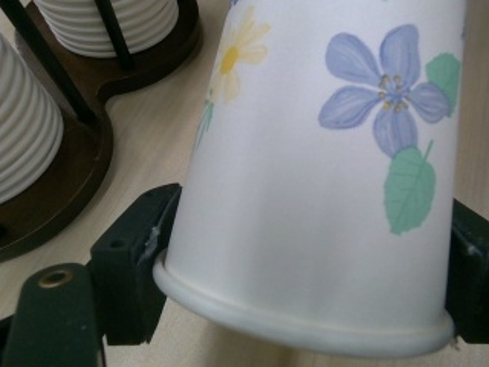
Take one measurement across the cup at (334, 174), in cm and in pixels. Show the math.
Physical span ≈ 4.6 cm
Edge pixels: (189, 169), (453, 179)
Apparent span = sqrt((453 - 189)^2 + (179 - 169)^2) = 264 px
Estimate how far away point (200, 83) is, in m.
0.191
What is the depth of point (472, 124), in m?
0.180
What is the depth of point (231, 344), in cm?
12.9
